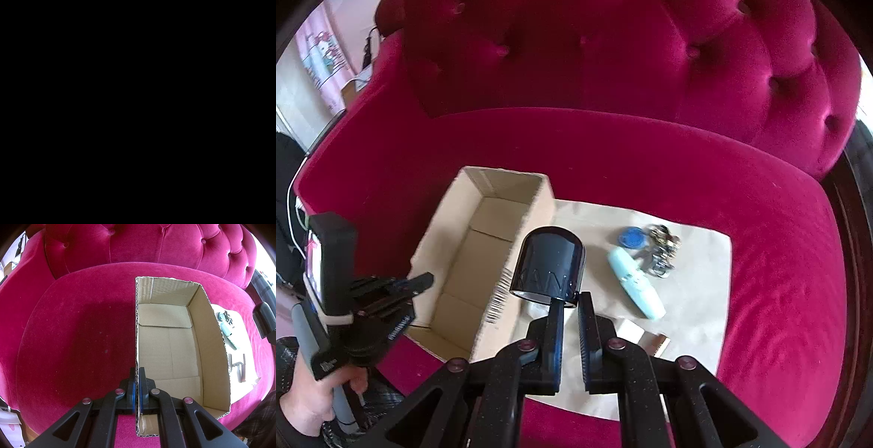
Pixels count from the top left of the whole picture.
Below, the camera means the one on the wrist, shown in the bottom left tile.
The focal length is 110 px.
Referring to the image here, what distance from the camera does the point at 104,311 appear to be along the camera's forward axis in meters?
0.208

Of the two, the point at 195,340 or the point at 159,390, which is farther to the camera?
the point at 195,340

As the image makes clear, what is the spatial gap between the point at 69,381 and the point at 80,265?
42.0cm

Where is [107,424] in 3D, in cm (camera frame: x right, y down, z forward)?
(-1.7, 4.7, 4.7)

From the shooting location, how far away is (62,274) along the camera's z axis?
311 millimetres

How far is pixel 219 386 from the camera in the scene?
106 millimetres

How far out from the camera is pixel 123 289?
0.236 meters

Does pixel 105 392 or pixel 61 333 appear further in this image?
pixel 61 333

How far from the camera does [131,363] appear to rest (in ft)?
0.547

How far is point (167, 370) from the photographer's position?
0.161m

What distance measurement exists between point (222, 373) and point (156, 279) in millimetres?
174

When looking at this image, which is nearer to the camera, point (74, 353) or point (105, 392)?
point (105, 392)

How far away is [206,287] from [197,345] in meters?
0.232

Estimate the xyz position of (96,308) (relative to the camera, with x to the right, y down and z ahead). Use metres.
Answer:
(-0.085, -0.075, 0.212)

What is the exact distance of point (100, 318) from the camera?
0.658 ft

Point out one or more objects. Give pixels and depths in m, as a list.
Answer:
- seat (77,336): 0.185 m
- open cardboard box (172,344): 0.177 m

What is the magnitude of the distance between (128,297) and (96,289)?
0.094 metres

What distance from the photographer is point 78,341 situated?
0.181 meters
